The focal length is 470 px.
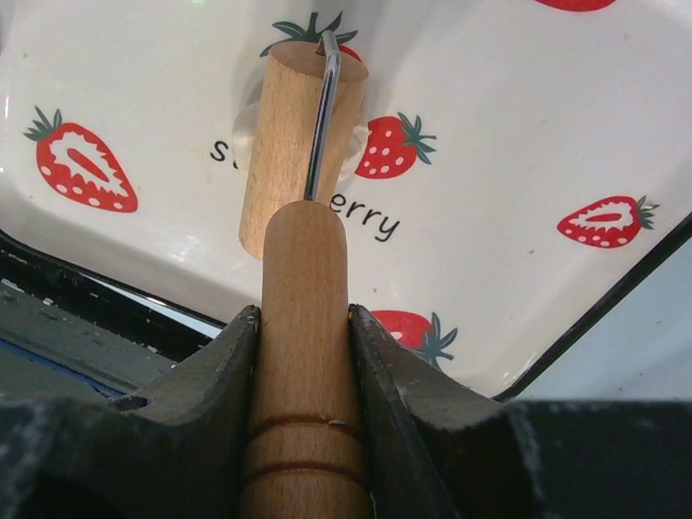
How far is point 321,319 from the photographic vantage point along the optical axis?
12.5 centimetres

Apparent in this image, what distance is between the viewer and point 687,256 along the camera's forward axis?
0.862ft

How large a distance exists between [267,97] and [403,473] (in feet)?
0.492

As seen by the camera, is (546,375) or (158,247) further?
(546,375)

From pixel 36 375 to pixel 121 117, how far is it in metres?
0.232

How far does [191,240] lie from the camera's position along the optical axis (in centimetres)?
26.5

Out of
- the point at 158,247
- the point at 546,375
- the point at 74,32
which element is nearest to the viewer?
the point at 74,32

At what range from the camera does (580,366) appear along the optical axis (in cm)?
31.4

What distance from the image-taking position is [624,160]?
0.232 meters

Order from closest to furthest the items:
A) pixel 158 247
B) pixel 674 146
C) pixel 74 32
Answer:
pixel 74 32, pixel 674 146, pixel 158 247

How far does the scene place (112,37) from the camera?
20.3cm

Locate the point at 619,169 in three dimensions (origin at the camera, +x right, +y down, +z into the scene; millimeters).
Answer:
(131, -43, 234)

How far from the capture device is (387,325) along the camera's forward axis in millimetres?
297

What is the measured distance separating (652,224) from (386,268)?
0.449 ft

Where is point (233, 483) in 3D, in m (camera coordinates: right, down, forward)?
(-0.024, 0.048, 0.096)

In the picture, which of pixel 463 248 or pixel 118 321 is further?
pixel 118 321

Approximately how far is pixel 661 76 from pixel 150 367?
338 mm

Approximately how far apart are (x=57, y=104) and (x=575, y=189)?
262 millimetres

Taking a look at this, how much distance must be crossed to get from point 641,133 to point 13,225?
337 mm

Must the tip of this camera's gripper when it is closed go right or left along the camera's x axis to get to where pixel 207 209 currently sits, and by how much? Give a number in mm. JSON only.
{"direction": "left", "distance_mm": 64}

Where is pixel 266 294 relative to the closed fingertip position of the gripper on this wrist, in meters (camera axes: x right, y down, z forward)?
(-0.010, -0.008, -0.014)

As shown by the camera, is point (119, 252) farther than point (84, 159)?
Yes

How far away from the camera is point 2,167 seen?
239 millimetres

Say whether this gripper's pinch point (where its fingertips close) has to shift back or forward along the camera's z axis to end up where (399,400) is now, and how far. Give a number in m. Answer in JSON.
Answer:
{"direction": "back", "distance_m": 0.070}

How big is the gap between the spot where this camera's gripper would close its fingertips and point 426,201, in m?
0.122

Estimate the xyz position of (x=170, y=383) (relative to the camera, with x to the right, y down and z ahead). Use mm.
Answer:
(-32, 23, 83)

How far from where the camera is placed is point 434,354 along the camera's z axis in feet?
1.015
